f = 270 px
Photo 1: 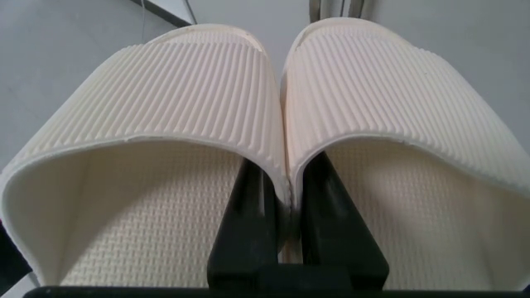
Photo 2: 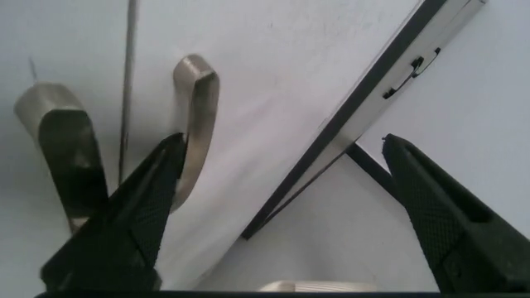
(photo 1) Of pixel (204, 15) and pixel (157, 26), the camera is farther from pixel (157, 26).
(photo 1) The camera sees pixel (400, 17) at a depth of 45 centimetres.
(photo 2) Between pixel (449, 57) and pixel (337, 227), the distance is 77 centimetres.
